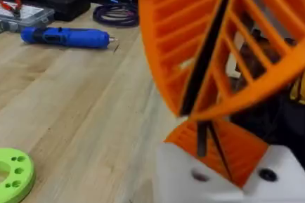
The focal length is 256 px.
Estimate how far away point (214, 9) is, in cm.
11.7
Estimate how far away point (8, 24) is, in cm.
65.1
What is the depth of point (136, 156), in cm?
37.1
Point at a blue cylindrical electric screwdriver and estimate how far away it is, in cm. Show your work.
Location: (64, 36)
Endpoints: (20, 34), (111, 39)
Size in the image = √((111 − 20)² + (39 − 34)²) = 91 px
True size ≈ 21.0 cm
Depth = focal length × true size ÷ size in the image = 256 × 21.0 ÷ 91 = 59.1 cm
